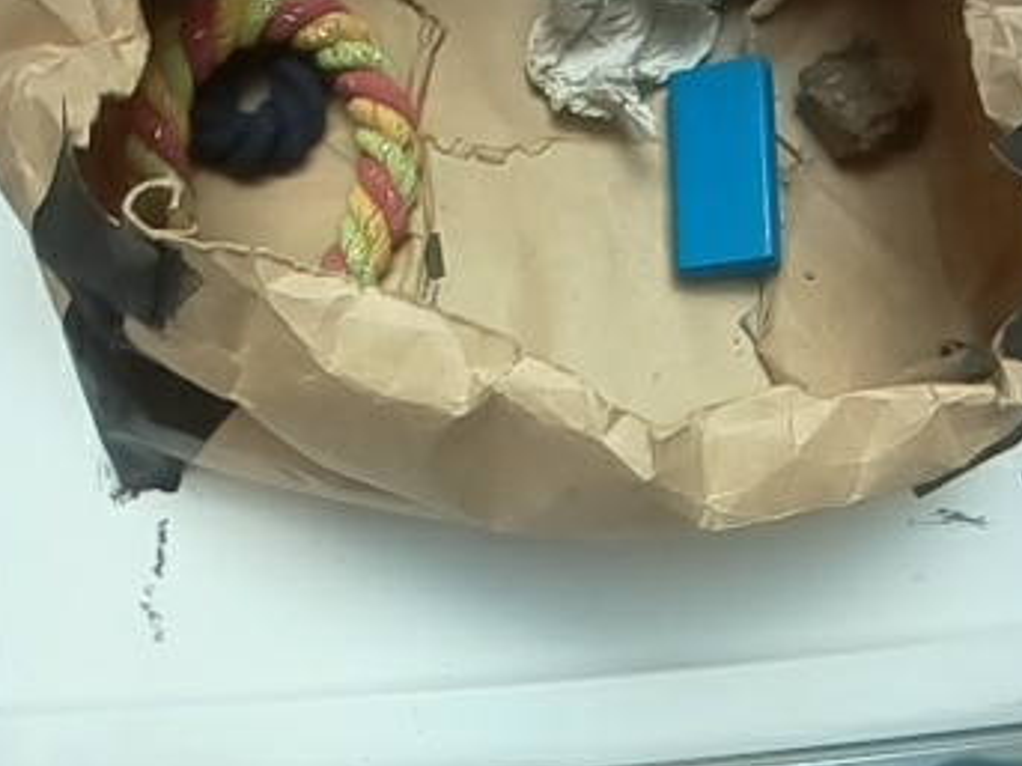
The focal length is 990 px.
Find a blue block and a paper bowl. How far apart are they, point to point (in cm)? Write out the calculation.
Blue block: pixel (722, 168), depth ≈ 28.1 cm
Paper bowl: pixel (481, 415), depth ≈ 18.9 cm
Gap across the image ≈ 10.5 cm
Depth gap = 28.1 - 18.9 = 9.2 cm
Total distance = sqrt(gap across the image^2 + depth gap^2) = sqrt(10.5^2 + 9.2^2) = 14.0 cm
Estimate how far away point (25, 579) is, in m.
0.29
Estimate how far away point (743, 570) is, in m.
0.28
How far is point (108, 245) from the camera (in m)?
0.19
